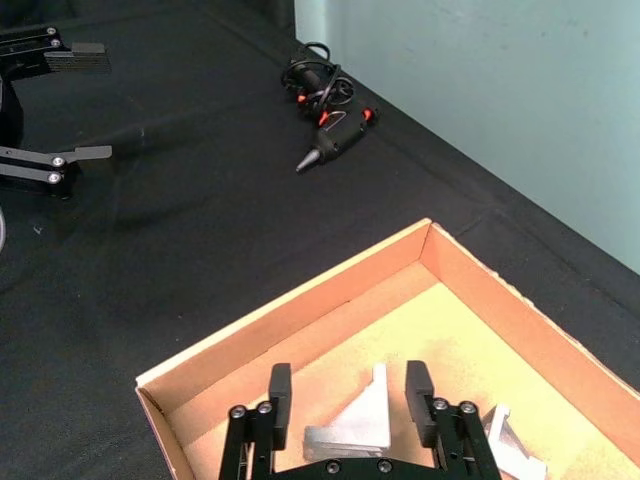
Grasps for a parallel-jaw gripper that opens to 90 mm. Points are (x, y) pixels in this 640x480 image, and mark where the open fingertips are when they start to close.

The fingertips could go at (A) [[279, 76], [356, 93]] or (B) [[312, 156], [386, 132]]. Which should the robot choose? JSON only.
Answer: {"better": "A", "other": "slips"}

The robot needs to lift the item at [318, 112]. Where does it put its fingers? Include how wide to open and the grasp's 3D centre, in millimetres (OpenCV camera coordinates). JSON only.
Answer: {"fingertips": [[286, 102], [368, 95]], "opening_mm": 86, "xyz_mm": [9, -145, 402]}

